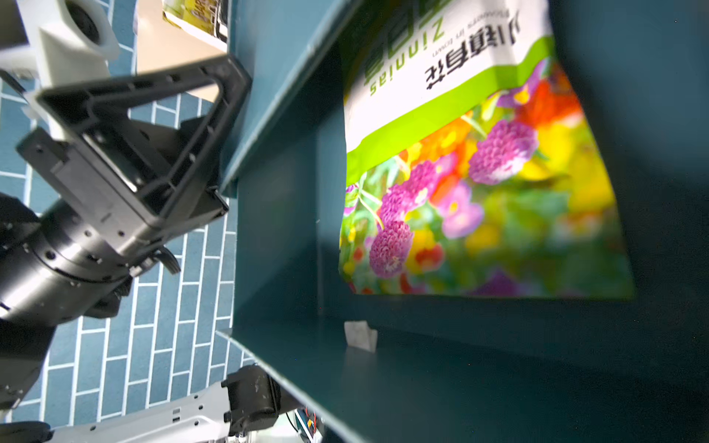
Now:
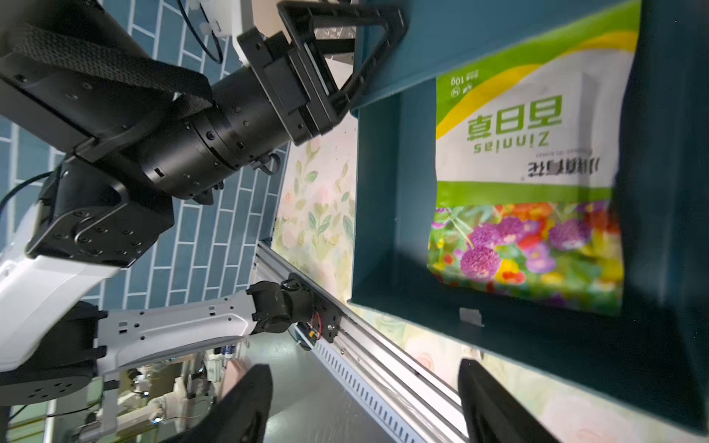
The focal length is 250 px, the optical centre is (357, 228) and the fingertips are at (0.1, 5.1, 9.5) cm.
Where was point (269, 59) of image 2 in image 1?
[56, 161]
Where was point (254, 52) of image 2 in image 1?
[37, 157]
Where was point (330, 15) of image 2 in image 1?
[125, 90]
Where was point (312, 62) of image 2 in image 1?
[100, 155]
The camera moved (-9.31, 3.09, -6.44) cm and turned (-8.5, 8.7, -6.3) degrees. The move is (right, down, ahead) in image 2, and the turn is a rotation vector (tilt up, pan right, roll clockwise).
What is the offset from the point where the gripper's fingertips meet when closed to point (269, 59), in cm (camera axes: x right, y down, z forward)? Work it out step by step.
Same point in image 1: (56, 161)
Lens distortion: small
Without the rotation = (56, 161) rotated by (8.5, -8.7, 6.3) degrees = (-74, 49)
Parallax in x = -74 − 269 = -343 px
Pixels from centre = -74 − 357 = -431 px
Depth = (focal length × move right − pixels from centre × move ahead) / parallax = (250 × (-9.31) − (-431) × (-6.44)) / (-343) = (-2327.5 − 2775.64) / (-343) = -5103.14 / (-343) = 14.9 cm
Right of the camera ≈ -5.3 cm
Down from the camera ≈ -9.5 cm
From the fingertips = (right, down, depth) − fingertips = (-5.3, -9.5, 14.9) − (0.1, 5.1, 9.5) = (-5.4, -14.6, 5.4) cm
If I closed now, would that point be between the fingertips? no
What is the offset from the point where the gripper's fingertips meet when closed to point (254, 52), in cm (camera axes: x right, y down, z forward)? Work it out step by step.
Same point in image 1: (37, 157)
Lens distortion: small
Without the rotation = (37, 157) rotated by (8.5, -8.7, 6.3) degrees = (-107, 38)
Parallax in x = -107 − 254 = -361 px
Pixels from centre = -107 − 357 = -464 px
Depth = (focal length × move right − pixels from centre × move ahead) / parallax = (250 × (-9.31) − (-464) × (-6.44)) / (-361) = (-2327.5 − 2988.16) / (-361) = -5315.66 / (-361) = 14.7 cm
Right of the camera ≈ -6.1 cm
Down from the camera ≈ -9.7 cm
From the fingertips = (right, down, depth) − fingertips = (-6.1, -9.7, 14.7) − (0.1, 5.1, 9.5) = (-6.2, -14.8, 5.2) cm
If I closed now, would that point be between the fingertips? no
